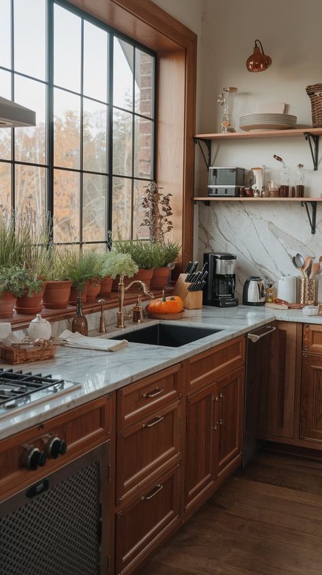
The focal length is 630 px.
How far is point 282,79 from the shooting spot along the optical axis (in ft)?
14.0

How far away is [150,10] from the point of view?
12.3 ft

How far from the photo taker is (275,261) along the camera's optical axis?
4.43 meters

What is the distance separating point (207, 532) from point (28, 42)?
254cm

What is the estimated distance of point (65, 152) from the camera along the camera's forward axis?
3.44m

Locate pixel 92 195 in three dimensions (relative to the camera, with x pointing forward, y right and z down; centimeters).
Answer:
(371, -41, -55)

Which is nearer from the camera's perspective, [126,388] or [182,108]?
[126,388]

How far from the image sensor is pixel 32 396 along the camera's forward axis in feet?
6.55

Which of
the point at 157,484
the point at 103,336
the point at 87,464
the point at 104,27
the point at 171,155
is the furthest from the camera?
the point at 171,155

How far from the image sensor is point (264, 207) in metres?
4.42

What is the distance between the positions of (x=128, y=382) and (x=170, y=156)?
8.02ft

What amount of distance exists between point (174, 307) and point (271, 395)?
894mm

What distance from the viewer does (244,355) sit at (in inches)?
140

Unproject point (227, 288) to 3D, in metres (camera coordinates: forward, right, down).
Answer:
(4.24, 0.45, 0.01)

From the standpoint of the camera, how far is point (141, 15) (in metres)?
3.68

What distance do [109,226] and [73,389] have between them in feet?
6.32

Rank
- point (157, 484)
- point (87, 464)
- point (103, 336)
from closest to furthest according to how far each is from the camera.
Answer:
point (87, 464)
point (157, 484)
point (103, 336)

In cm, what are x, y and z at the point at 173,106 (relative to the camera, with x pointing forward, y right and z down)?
(439, 9, -127)

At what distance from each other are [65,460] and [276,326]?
219 centimetres

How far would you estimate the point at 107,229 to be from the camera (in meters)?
3.89

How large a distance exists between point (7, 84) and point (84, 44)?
0.78m

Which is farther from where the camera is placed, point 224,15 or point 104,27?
point 224,15

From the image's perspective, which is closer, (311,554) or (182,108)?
(311,554)
